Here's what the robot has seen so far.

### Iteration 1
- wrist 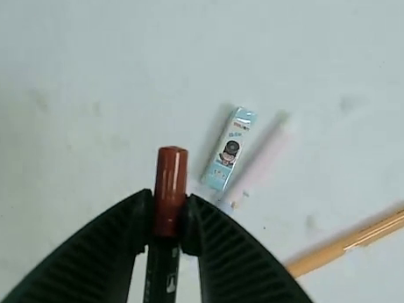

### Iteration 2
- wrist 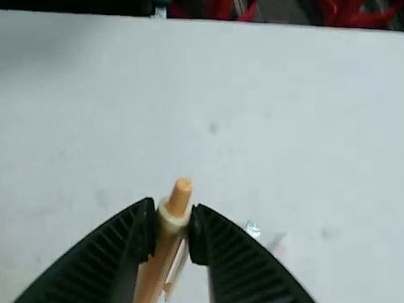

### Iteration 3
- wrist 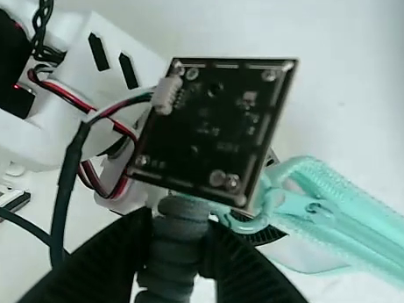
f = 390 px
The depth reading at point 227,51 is 38.3 centimeters.
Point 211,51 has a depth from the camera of 37.7 centimeters.
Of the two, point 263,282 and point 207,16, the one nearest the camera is point 263,282.
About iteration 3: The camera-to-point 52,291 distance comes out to 9.1 centimeters.
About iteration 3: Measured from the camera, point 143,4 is 36.2 centimeters away.
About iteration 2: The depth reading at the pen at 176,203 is 13.5 centimeters.
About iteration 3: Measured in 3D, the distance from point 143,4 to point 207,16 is 6.2 centimeters.
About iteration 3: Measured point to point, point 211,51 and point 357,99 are 16.5 centimeters apart.
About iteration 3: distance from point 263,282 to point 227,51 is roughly 31.1 centimeters
